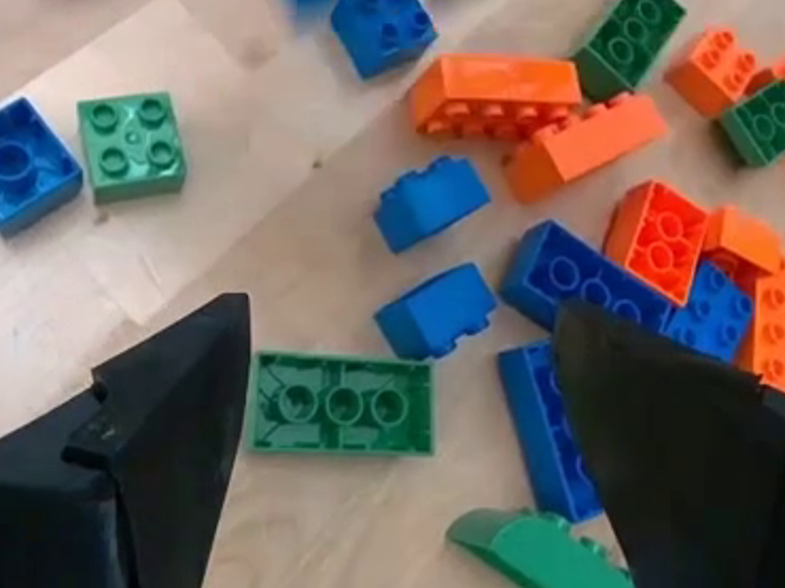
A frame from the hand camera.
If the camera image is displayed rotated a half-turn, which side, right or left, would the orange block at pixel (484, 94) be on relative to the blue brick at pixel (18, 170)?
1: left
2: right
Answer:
1
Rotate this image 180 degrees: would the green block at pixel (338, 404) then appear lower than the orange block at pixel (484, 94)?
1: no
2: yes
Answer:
1
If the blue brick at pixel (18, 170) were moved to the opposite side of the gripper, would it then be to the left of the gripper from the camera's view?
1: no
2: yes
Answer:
1
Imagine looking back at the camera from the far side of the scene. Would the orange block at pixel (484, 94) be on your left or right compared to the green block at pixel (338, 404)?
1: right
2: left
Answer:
2
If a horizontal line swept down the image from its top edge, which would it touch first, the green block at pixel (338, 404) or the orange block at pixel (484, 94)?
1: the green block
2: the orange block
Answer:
2
